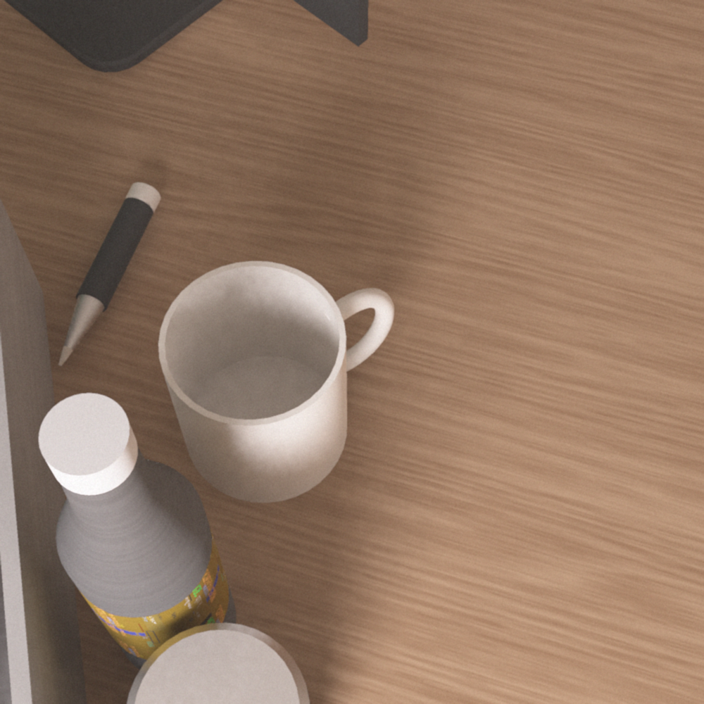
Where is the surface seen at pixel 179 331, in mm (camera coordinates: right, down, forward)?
(-85, -10, 582)

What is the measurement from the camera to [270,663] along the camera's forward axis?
475mm

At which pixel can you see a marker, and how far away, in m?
(111, 262), 0.674 m

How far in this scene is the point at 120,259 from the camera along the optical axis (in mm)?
677

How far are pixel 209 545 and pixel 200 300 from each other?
0.146m

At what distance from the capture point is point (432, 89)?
756mm

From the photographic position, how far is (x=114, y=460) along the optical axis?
0.386 m

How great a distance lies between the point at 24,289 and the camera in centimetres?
62.3

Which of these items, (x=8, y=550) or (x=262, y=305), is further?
(x=262, y=305)

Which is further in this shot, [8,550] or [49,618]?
[49,618]

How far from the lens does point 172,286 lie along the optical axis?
2.255 ft

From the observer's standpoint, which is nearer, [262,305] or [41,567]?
[41,567]

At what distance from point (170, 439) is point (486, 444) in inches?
6.77

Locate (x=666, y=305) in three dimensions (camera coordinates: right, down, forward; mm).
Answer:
(182, -27, 680)

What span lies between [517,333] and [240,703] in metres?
0.289

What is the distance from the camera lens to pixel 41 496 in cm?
56.1

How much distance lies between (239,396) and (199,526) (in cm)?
18.7

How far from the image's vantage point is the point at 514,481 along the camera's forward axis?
63.0cm
